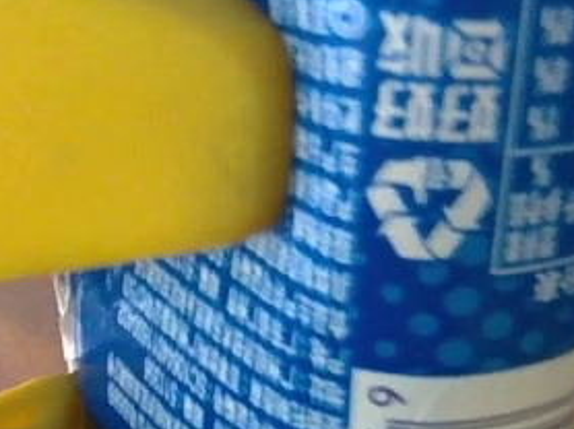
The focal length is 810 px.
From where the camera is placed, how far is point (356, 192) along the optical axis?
0.177 ft

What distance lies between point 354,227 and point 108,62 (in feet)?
0.064

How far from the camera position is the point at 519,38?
49mm

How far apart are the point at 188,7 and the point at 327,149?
0.043 feet

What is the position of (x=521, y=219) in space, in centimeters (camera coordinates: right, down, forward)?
(1.6, 0.0, 5.4)

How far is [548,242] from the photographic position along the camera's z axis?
0.056 m

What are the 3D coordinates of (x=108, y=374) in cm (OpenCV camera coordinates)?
(-1.8, 1.6, 8.3)

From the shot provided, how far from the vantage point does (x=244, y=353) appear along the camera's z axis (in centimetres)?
6.5

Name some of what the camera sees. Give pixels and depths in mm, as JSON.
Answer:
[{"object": "blue-labelled bottle", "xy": [420, 27], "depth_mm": 49}]

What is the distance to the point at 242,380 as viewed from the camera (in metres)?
0.066

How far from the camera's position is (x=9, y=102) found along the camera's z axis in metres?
0.052

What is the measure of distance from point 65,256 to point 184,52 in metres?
0.018

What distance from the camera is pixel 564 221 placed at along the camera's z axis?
0.182 feet

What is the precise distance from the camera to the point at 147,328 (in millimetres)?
75

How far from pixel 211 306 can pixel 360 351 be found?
1.4 cm
